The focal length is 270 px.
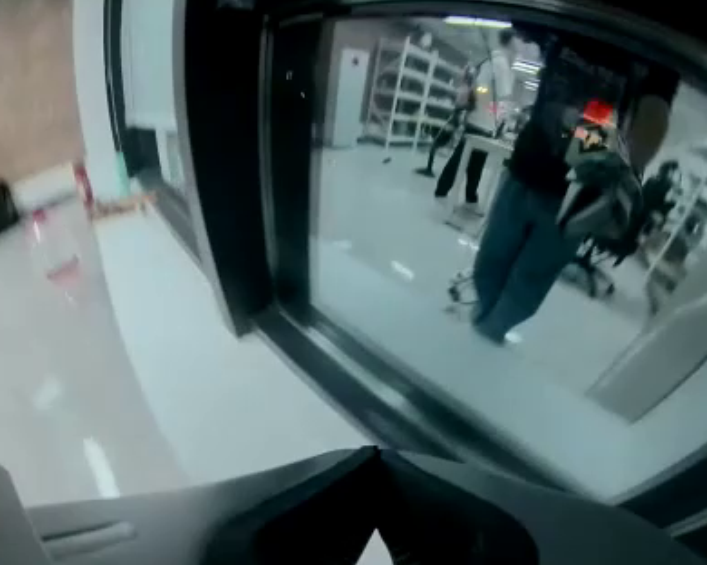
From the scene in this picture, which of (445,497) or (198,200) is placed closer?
(445,497)

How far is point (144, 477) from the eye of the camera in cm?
42.1

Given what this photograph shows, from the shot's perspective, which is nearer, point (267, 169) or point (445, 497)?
point (445, 497)

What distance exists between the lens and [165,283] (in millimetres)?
895

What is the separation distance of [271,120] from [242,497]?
0.588 meters

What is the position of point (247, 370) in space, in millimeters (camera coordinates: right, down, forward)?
(-281, 224, 672)

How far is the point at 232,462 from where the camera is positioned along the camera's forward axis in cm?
48.8

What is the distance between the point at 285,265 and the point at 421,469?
2.198 feet

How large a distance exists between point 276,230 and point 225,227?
0.389 ft

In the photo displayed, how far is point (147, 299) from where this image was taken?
827 mm

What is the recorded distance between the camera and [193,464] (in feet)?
1.538

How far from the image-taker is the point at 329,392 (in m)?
0.686

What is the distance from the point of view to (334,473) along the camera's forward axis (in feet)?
0.250

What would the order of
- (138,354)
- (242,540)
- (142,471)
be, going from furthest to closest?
(138,354) → (142,471) → (242,540)

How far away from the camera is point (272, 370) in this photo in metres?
0.682

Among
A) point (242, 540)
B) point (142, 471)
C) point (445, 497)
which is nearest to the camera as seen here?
point (242, 540)

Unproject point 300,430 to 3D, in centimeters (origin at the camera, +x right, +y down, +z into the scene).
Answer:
(-12.8, 33.4, 56.6)

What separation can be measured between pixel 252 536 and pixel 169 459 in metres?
0.656

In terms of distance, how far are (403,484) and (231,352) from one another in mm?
735

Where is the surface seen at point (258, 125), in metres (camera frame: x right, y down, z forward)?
(-0.184, -0.302, 0.488)

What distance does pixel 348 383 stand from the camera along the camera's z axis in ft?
2.352

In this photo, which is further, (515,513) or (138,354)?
(138,354)

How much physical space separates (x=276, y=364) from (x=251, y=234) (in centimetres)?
33.9
